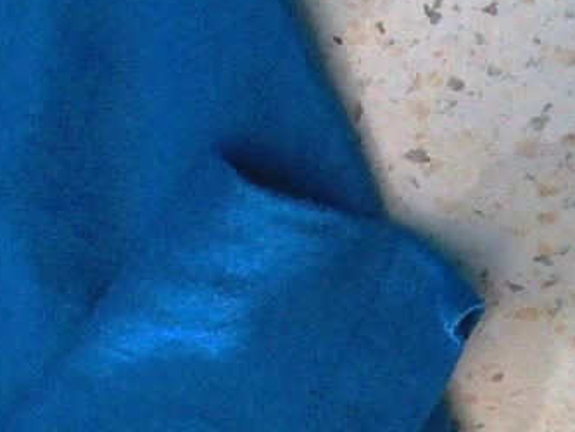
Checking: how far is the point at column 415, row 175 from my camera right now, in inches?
around 4.6in
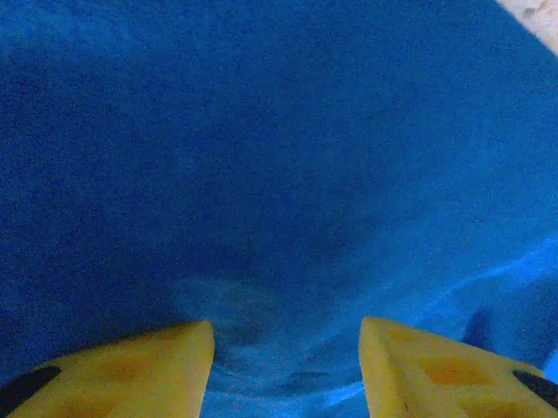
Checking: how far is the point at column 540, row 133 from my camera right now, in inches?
around 3.6in
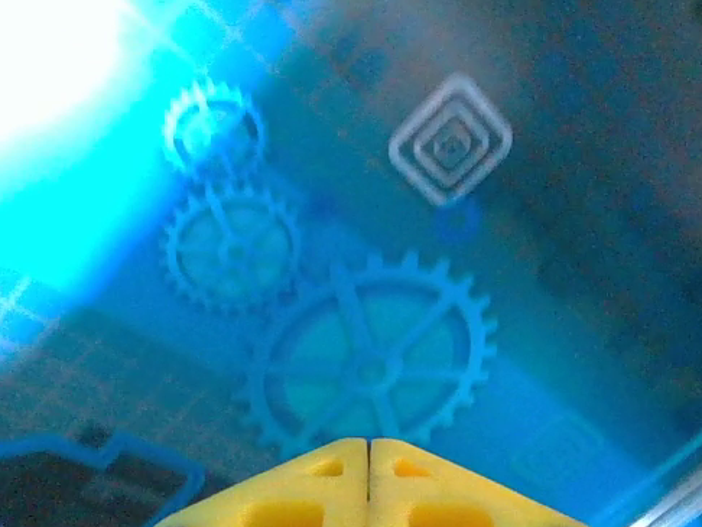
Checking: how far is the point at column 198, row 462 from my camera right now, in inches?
around 23.3in
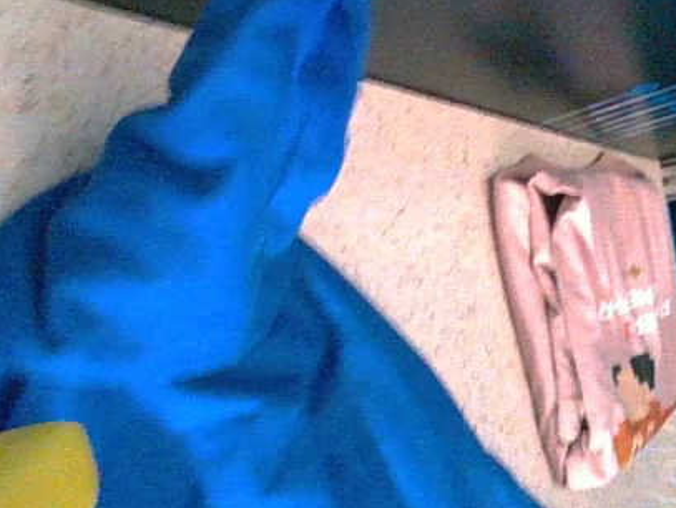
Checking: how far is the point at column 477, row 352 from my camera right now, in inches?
around 15.1in
